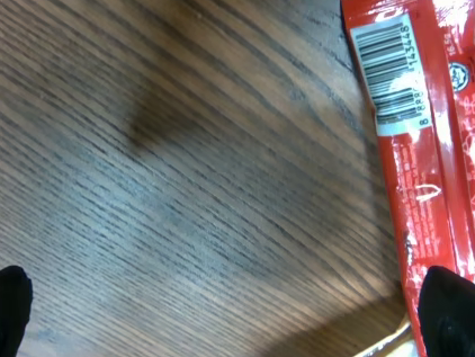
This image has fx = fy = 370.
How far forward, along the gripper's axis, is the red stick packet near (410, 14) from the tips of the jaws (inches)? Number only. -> 1.5
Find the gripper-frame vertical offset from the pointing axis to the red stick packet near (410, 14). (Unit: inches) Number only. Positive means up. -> 2.5
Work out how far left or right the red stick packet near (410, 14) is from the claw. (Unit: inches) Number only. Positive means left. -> -2.1
